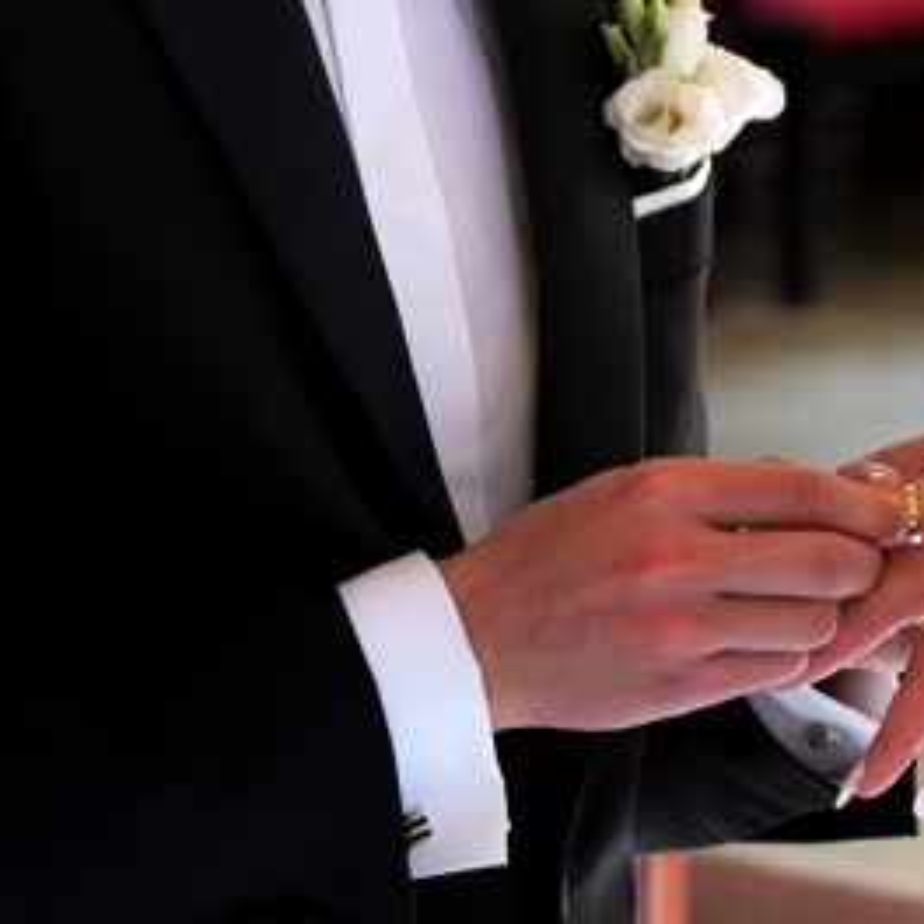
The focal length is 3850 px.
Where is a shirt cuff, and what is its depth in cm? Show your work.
Location: (432, 715)
Edge pixels: (393, 561), (474, 866)
Size in the image = √((474 − 393)² + (866 − 561)²) = 316 px
True size ≈ 10.0 cm
Depth = focal length × true size ÷ size in the image = 3850 × 10.0 ÷ 316 = 121.8 cm
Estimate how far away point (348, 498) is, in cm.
125.8
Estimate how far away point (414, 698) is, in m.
1.22
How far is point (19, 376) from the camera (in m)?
1.22
